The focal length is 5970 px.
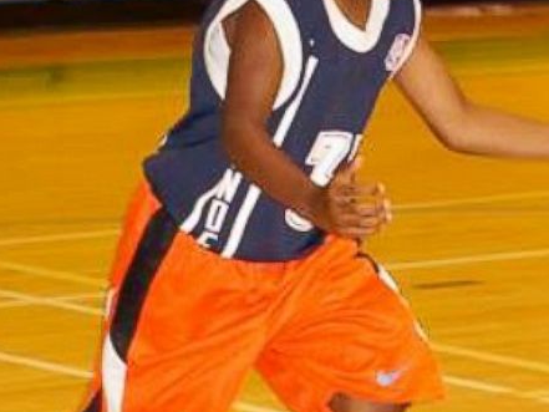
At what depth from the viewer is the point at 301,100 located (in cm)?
876

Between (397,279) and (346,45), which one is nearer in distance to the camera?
(346,45)

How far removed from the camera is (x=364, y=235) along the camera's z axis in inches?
322

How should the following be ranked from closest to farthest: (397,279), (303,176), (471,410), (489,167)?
(303,176), (471,410), (397,279), (489,167)

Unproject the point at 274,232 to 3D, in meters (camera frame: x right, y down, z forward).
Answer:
(0.00, 0.04, 8.82)

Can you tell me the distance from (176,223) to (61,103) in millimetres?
13564

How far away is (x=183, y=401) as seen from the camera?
8.78 m

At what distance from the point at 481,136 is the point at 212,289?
0.63 metres

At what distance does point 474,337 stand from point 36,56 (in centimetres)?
1105

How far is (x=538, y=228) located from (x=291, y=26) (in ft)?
29.0

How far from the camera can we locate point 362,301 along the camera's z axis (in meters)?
8.95

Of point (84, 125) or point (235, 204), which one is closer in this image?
point (235, 204)

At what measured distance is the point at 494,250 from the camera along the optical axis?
54.9 feet

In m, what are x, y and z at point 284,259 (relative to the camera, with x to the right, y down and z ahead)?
(0.01, 0.08, 8.85)

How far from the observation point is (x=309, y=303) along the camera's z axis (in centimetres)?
891

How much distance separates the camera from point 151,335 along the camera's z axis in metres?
8.80

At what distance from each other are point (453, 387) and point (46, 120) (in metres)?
8.50

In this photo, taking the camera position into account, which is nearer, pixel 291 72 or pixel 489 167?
pixel 291 72

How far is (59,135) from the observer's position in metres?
20.9

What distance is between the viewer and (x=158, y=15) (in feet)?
90.1

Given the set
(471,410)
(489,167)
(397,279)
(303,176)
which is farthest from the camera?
(489,167)

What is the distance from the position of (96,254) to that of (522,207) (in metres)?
2.13

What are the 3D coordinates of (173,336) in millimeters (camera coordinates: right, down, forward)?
(-148, 192, 8783)
